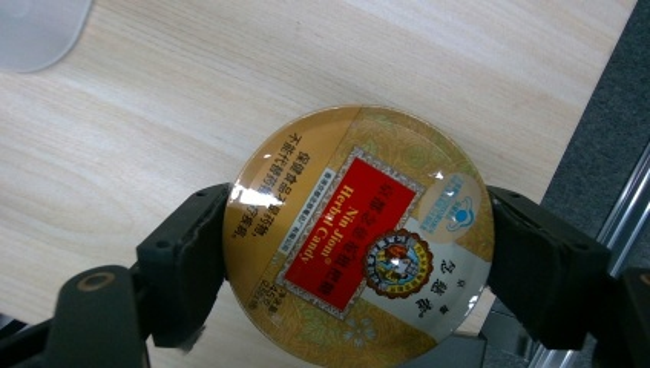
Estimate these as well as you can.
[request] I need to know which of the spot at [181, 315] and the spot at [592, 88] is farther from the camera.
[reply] spot at [592, 88]
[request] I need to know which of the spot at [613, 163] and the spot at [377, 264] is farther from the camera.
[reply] spot at [613, 163]
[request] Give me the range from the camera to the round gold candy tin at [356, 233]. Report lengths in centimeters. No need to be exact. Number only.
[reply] 7
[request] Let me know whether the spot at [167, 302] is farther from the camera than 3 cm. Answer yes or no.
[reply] yes
